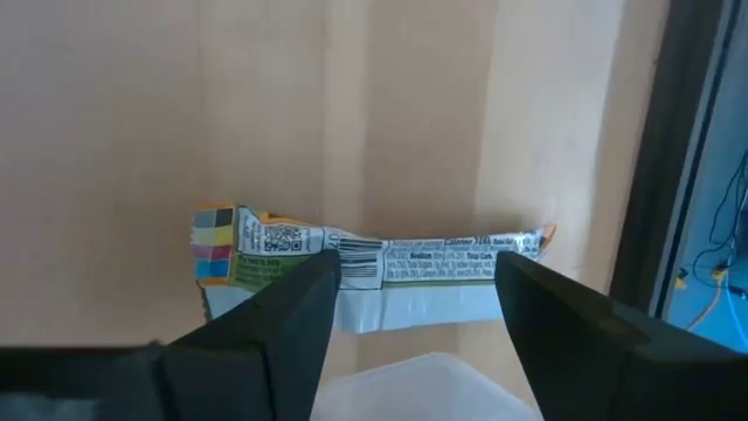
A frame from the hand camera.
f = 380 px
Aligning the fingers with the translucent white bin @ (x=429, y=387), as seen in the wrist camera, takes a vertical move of 6.6 centimeters down.
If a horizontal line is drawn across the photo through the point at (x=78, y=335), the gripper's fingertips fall above it.
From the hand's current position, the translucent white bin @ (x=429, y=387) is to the right.
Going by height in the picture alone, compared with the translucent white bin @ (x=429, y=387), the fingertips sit higher.
